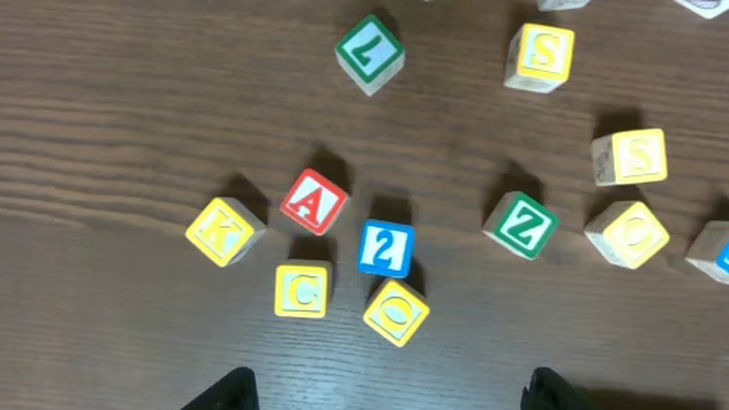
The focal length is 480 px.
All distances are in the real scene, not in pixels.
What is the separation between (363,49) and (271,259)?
0.142m

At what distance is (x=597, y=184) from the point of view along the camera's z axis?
0.301m

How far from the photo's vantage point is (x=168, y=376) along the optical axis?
31.3cm

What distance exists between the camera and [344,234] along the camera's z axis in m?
0.308

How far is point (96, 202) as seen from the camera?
1.035 ft

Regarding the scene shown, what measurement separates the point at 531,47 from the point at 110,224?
28.2 centimetres

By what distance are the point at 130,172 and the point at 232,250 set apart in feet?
0.310

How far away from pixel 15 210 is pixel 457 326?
297mm

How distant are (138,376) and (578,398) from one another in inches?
12.24

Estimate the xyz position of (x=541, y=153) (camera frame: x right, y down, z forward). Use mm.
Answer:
(114, -33, 303)

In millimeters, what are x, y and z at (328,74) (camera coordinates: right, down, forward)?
(-22, -83, 309)

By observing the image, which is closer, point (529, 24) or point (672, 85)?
point (529, 24)

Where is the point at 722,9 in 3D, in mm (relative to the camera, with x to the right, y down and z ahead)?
(219, -120, 284)

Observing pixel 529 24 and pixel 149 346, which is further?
pixel 149 346

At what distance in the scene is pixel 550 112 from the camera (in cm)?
30.2

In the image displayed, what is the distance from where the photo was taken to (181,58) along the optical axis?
1.028 feet

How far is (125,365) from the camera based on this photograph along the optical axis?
0.314 metres

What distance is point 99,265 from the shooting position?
1.034 ft

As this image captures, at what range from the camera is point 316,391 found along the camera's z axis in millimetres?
309

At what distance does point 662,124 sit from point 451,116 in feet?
0.446
